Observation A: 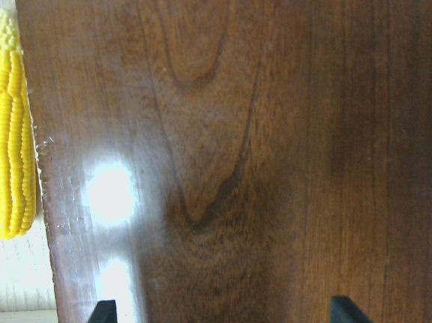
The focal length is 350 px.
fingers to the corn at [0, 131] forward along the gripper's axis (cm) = 11.5
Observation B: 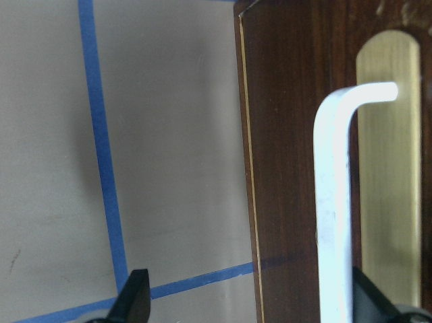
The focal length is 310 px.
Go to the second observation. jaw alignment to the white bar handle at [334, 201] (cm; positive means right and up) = 3.2, 4.7
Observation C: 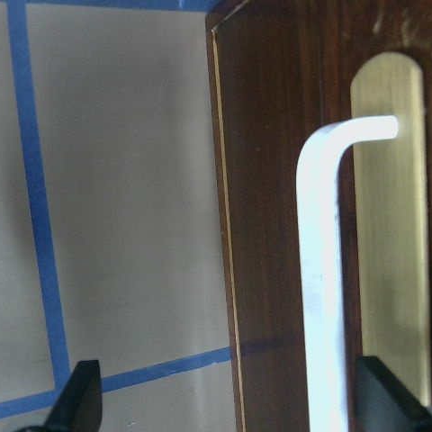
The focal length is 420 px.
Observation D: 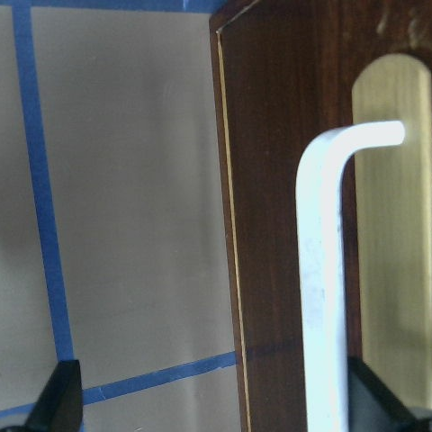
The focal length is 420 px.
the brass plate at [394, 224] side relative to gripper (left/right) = right
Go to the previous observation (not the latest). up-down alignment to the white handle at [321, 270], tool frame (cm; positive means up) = 4.5
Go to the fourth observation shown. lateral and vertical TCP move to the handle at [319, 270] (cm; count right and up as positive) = 3.5, 4.3
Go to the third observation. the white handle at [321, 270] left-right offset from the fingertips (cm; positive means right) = 2.8
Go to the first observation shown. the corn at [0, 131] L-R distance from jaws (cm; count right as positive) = -16.1
